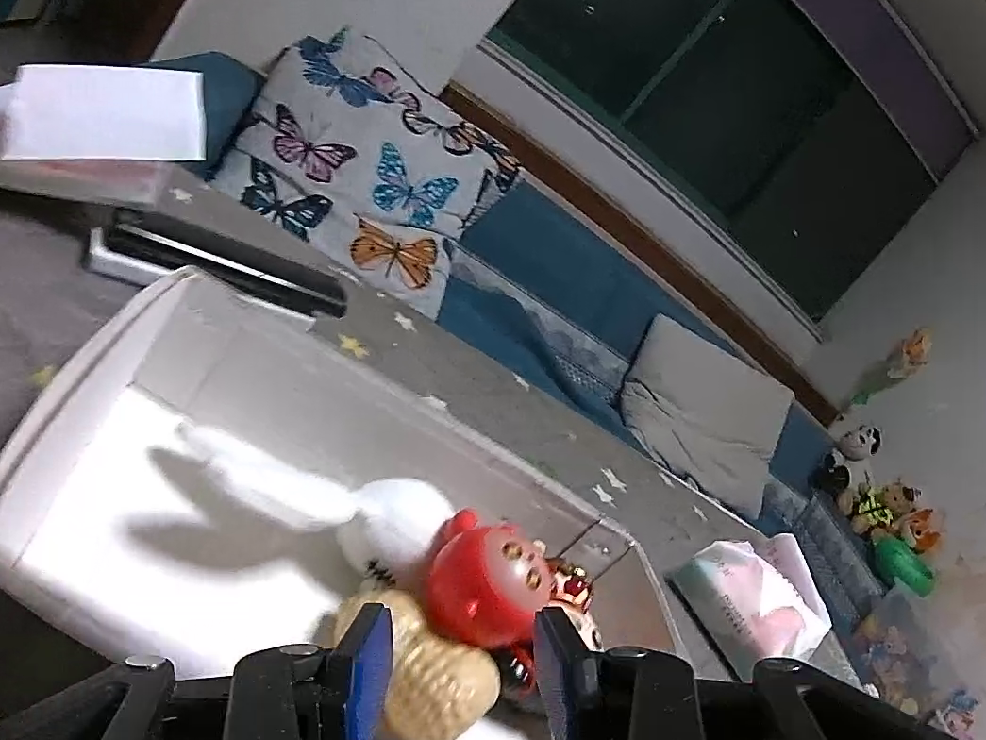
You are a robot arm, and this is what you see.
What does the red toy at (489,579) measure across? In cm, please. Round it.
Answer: 5
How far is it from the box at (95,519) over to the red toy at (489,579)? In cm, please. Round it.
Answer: 15
